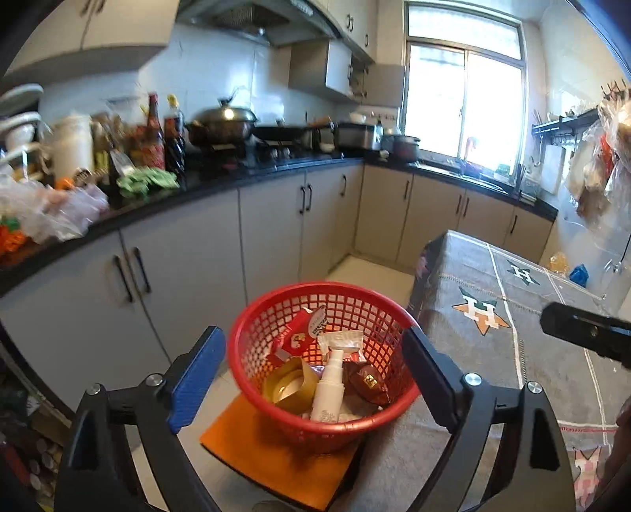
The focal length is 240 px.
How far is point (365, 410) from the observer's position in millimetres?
224

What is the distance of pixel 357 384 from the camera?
22.7 centimetres

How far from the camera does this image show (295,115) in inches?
62.23

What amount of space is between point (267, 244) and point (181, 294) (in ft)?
1.327

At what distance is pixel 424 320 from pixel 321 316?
13.9cm

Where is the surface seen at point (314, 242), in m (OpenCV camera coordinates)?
(0.002, -0.102, 1.298)

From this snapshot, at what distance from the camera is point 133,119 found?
605 millimetres

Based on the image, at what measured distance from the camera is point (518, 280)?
1.265 ft

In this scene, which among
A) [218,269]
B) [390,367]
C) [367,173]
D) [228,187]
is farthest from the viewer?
[367,173]

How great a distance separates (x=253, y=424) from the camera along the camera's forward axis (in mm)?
294

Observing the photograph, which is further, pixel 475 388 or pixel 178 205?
pixel 178 205

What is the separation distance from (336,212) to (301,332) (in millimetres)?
1221

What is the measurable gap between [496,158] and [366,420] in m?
2.252

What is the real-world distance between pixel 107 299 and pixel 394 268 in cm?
177.5

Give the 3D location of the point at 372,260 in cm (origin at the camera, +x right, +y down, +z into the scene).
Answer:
(46.5, -1.0, 186.6)

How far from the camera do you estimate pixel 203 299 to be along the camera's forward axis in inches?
28.05

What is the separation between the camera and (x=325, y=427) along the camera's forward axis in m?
0.150

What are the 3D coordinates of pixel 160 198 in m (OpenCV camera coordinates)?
(-0.364, -0.151, 0.477)

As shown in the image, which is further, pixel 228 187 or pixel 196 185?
pixel 228 187

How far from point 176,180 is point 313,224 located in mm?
729

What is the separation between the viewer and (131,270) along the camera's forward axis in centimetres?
45.5

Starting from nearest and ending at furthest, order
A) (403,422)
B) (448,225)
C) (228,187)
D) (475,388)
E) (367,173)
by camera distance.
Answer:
(475,388), (403,422), (228,187), (448,225), (367,173)

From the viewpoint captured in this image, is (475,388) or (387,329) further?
(387,329)
